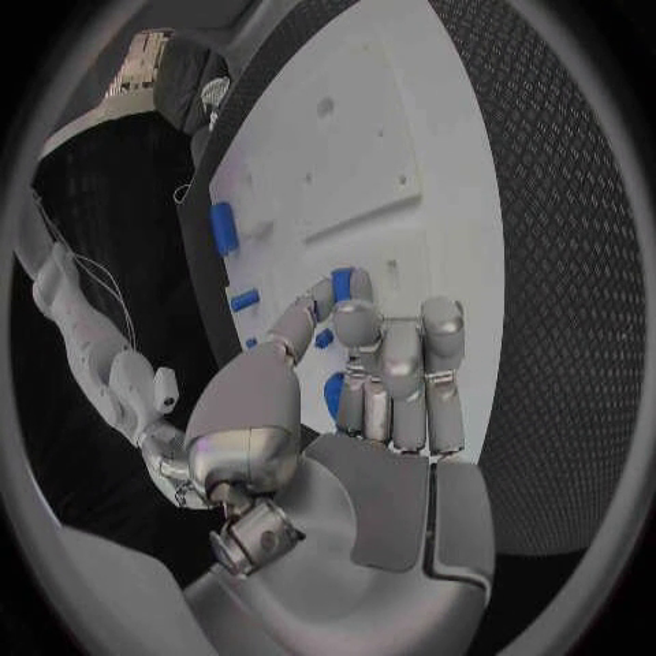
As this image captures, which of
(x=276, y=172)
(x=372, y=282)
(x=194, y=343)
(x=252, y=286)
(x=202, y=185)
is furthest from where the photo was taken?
(x=194, y=343)

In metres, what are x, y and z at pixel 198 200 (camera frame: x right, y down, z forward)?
(-0.309, -0.240, 0.332)

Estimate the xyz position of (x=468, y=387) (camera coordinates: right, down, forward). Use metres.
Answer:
(0.111, 0.039, 0.122)

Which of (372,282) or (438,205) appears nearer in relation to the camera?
(438,205)

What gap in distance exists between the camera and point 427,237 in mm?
111

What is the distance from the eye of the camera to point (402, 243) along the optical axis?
117mm

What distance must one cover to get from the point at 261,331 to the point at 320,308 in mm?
160

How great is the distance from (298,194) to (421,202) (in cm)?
11.0

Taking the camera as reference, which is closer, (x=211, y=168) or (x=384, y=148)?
(x=384, y=148)

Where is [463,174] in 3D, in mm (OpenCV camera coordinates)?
(84, -77, 83)

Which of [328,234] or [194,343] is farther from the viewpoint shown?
[194,343]

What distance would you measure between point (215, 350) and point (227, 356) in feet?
0.423

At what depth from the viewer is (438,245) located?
10.8cm

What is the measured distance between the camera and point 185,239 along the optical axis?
47.3 cm

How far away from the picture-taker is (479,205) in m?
0.084

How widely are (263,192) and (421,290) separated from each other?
0.181 meters

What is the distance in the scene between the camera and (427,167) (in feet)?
0.312

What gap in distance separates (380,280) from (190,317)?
72.0 centimetres

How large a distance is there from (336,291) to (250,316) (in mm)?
181

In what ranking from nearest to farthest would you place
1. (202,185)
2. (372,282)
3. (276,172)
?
(372,282)
(276,172)
(202,185)

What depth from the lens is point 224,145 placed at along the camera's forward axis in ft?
0.732

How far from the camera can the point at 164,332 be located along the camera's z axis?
51.4 cm

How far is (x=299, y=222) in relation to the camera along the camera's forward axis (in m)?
0.164
